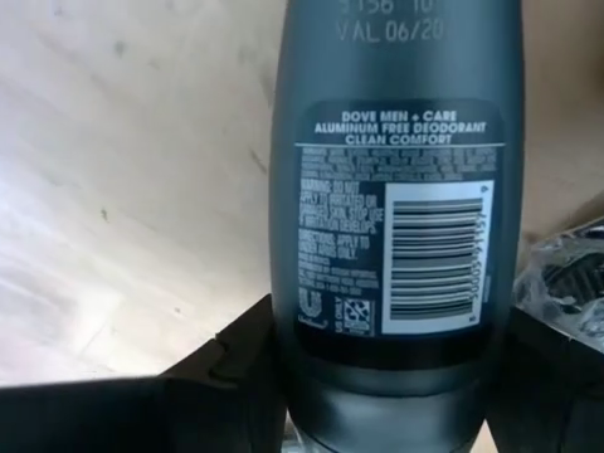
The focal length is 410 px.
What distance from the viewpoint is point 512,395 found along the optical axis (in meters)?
0.07

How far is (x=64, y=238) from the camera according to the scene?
11.1cm

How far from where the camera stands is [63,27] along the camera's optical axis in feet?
0.25

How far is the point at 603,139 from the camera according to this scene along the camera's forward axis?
0.07 metres

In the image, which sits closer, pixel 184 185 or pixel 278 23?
pixel 278 23

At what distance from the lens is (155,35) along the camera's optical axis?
0.241 ft

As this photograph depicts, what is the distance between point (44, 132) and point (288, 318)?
0.215 feet

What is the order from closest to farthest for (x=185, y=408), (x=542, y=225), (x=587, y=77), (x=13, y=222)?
(x=185, y=408) < (x=587, y=77) < (x=542, y=225) < (x=13, y=222)

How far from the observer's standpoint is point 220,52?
0.07 meters

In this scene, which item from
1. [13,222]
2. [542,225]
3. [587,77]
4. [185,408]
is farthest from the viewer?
[13,222]

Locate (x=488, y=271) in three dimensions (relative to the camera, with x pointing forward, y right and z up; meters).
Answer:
(0.063, 0.030, -0.007)

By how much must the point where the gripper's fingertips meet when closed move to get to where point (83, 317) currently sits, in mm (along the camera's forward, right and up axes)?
(27, -89, -9)

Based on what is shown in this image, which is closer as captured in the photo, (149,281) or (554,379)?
(554,379)

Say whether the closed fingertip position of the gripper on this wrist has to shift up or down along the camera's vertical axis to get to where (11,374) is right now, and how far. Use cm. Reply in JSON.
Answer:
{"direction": "down", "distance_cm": 3.7}

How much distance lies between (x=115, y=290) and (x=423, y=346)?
0.09 meters

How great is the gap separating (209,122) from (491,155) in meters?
0.05

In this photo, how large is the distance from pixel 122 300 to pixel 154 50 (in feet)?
0.25

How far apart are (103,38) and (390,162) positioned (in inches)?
2.21

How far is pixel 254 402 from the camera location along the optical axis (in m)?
0.06

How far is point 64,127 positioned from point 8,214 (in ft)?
0.12

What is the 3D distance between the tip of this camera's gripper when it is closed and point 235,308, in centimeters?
4.1

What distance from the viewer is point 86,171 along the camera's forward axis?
0.314 feet

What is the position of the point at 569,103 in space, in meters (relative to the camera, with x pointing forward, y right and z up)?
(0.068, 0.047, 0.022)

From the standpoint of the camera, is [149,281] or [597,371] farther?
[149,281]

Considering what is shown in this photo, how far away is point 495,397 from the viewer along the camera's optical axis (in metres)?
0.08

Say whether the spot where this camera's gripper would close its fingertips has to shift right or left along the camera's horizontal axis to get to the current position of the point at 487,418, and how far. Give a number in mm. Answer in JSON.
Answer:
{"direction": "right", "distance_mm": 18}

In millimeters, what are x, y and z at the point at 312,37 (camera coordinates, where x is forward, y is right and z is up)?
(59, 2, 27)
